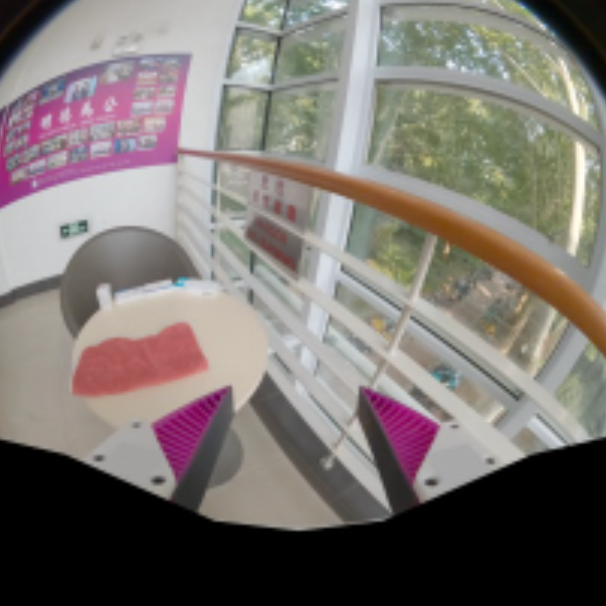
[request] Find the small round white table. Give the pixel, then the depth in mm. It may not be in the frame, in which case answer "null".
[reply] (x=227, y=339), 710 millimetres
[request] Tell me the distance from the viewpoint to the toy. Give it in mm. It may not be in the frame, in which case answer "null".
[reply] null
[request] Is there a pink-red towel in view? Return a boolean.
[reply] true
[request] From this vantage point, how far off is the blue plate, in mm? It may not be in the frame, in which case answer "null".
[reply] null
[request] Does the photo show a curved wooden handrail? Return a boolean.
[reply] true
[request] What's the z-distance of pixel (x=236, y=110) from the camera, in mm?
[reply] roughly 2144 millimetres
